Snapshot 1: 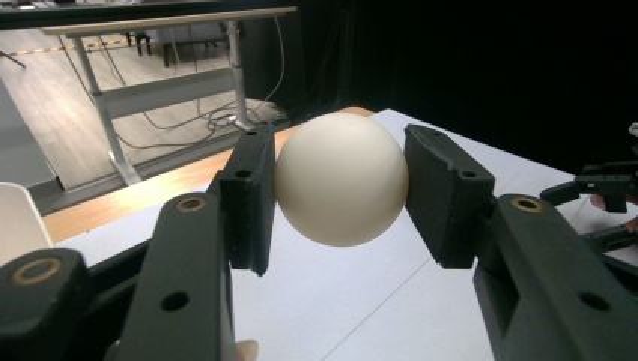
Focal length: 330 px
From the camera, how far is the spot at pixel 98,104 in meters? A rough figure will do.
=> 1.6m
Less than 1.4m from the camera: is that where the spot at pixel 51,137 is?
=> no
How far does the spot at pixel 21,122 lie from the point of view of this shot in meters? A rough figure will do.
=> 1.4m
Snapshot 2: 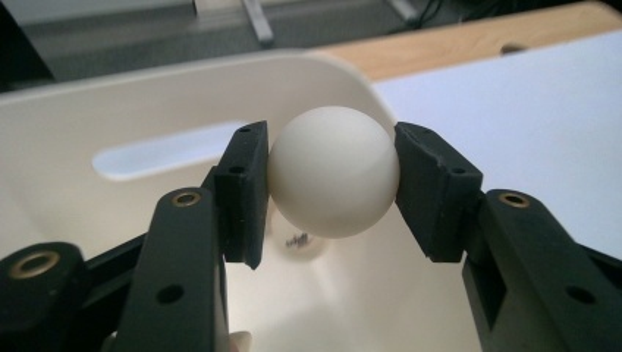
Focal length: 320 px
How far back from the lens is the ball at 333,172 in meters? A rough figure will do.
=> 0.1m
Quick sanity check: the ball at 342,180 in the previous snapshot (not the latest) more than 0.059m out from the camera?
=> yes
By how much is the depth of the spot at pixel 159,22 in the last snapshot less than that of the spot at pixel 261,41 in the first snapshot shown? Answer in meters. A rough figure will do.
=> 0.5m
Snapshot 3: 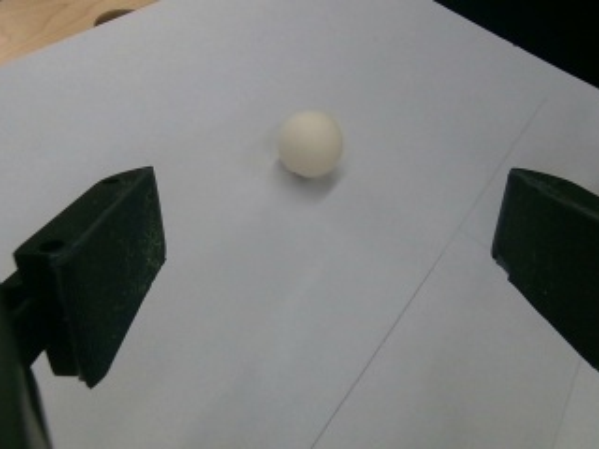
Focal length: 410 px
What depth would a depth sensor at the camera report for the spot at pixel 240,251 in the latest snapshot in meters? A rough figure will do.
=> 0.2m
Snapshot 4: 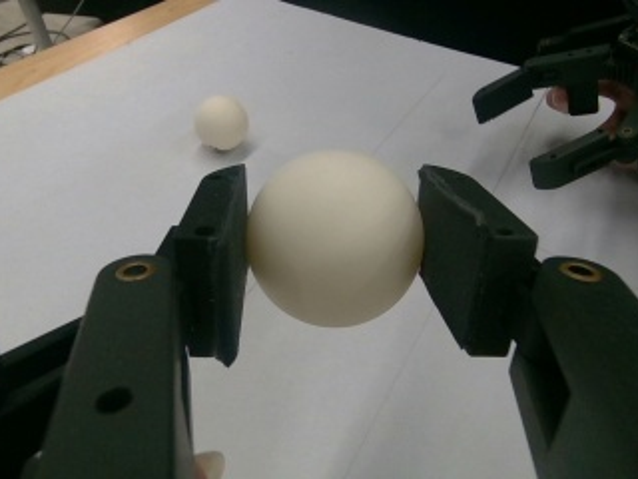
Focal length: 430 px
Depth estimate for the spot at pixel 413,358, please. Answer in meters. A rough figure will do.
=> 0.2m
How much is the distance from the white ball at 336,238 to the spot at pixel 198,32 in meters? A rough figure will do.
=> 0.5m
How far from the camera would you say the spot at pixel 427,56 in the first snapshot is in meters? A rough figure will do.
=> 1.4m
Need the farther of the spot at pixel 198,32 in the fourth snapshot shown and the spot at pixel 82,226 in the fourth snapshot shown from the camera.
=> the spot at pixel 198,32 in the fourth snapshot shown
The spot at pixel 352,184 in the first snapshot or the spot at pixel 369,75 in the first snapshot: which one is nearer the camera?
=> the spot at pixel 352,184 in the first snapshot
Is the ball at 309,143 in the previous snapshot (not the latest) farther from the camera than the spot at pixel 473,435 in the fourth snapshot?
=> yes
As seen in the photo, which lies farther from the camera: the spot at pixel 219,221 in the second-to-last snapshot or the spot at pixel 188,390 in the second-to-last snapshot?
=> the spot at pixel 219,221 in the second-to-last snapshot
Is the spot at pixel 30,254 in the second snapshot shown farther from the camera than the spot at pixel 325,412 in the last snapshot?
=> no
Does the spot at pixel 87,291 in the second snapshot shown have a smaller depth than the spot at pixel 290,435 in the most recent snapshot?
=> yes
